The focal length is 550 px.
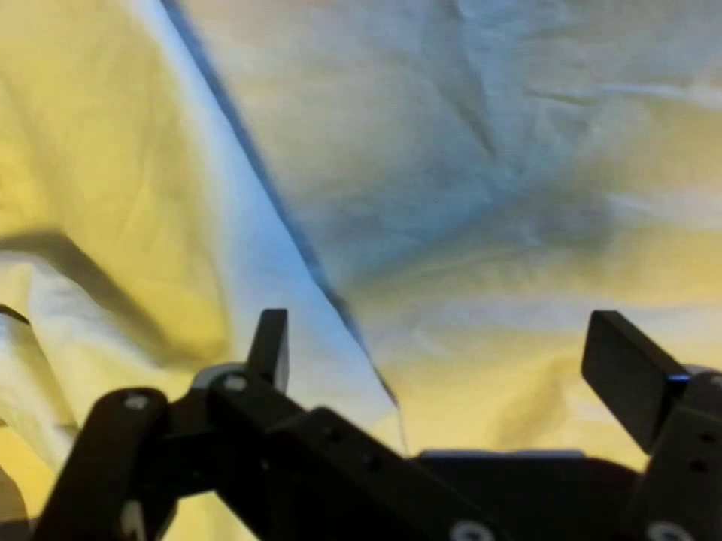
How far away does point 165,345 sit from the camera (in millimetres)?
266

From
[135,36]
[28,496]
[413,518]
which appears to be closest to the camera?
[413,518]

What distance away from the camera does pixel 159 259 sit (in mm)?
255

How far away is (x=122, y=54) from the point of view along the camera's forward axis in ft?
0.758

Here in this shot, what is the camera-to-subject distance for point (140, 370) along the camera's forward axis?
259 millimetres

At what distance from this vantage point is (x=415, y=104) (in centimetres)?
22.2

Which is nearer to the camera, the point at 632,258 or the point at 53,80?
the point at 632,258

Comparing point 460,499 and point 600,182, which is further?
point 600,182

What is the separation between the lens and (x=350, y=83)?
0.224 m

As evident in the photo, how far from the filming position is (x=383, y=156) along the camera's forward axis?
0.742 feet

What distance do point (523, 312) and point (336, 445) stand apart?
0.164 meters

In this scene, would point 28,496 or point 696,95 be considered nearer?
point 696,95

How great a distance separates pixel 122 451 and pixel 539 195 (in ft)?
0.595

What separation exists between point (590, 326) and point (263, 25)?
0.169m

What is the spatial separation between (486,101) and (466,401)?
0.427ft

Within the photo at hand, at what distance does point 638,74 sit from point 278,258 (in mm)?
154

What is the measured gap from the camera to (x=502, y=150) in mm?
220

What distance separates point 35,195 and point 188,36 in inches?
6.13

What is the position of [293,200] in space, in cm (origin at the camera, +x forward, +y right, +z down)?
(23.3, -2.9, -3.0)

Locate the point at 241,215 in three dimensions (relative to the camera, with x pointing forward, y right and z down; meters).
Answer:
(0.233, -0.051, -0.024)

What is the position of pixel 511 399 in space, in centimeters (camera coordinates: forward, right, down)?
(25.0, 6.6, 5.8)

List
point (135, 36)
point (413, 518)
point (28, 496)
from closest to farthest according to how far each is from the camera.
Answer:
1. point (413, 518)
2. point (135, 36)
3. point (28, 496)

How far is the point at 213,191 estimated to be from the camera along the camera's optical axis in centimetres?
23.2
